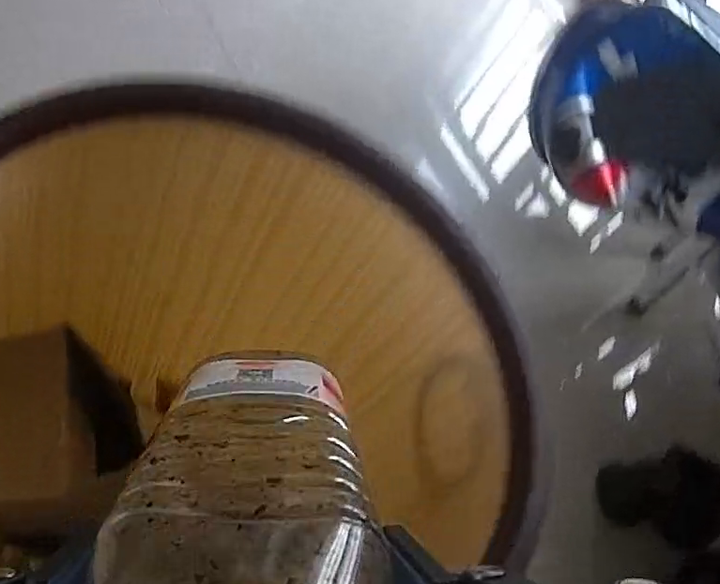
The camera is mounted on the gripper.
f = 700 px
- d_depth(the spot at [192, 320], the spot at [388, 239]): 56 millimetres
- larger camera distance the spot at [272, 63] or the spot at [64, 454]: the spot at [272, 63]
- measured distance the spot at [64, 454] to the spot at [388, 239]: 167 millimetres
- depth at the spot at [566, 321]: 1147 millimetres
